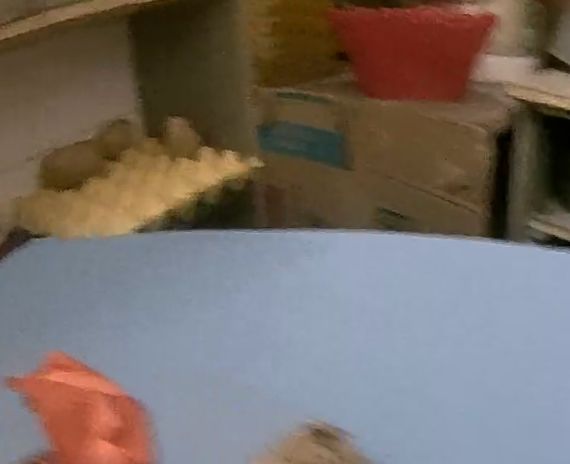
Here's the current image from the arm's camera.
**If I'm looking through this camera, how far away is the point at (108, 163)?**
about 78.9 cm

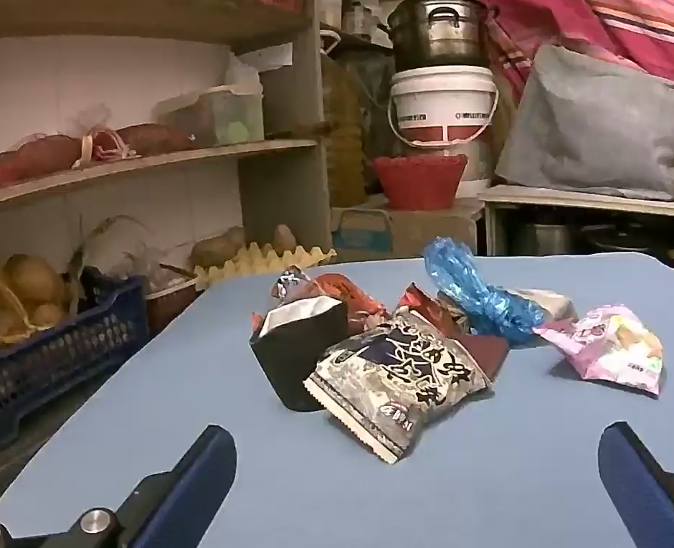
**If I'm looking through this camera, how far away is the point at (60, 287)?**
about 60.2 cm

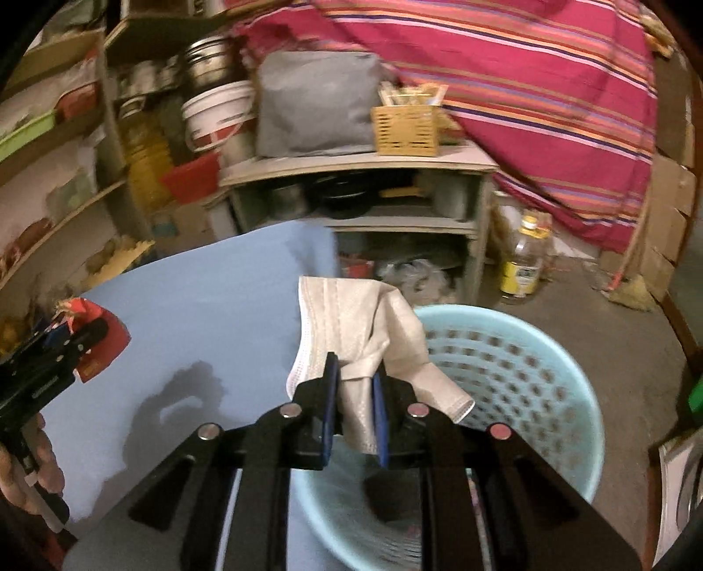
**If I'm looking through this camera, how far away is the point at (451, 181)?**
about 65.2 cm

